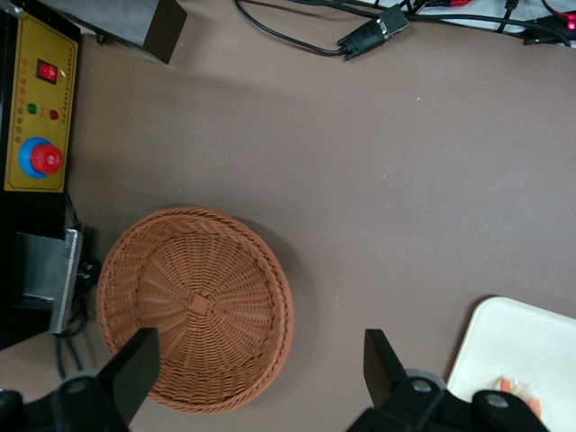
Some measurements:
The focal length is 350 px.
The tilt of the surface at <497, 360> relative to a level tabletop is 1 deg.
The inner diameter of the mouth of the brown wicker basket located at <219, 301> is 27.2 centimetres.
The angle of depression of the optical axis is 80 deg.
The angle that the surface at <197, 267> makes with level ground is 2 deg.
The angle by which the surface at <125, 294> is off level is 54 deg.
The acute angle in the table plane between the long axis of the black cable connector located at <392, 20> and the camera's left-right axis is 27 deg.
